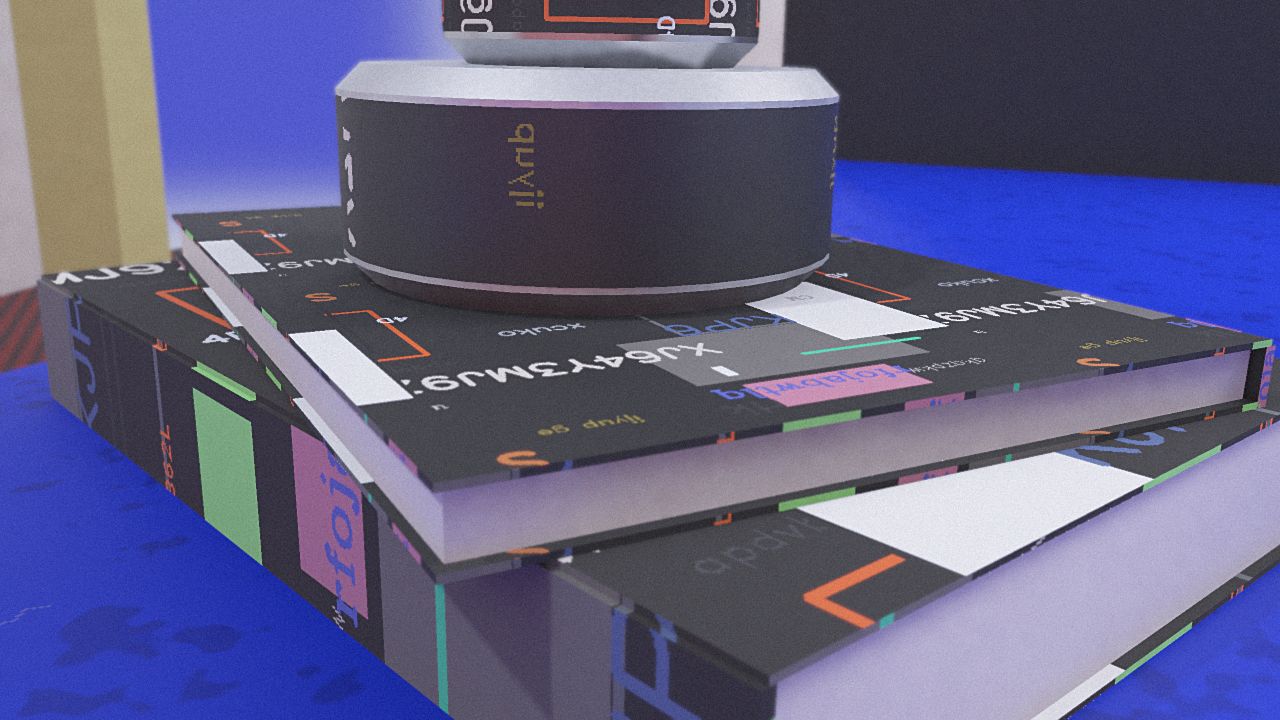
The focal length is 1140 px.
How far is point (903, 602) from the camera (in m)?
0.104
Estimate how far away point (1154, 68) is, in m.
0.691
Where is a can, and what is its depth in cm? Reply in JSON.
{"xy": [585, 184], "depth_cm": 15.8}
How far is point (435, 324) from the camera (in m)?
0.161
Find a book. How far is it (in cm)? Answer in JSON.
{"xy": [690, 389], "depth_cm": 13.2}
